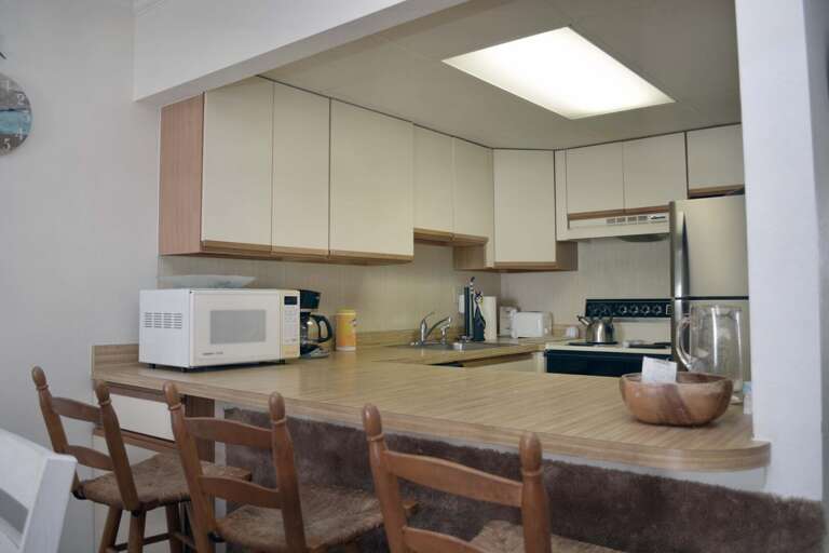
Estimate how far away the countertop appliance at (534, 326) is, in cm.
472.8
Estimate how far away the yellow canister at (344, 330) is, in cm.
361.6
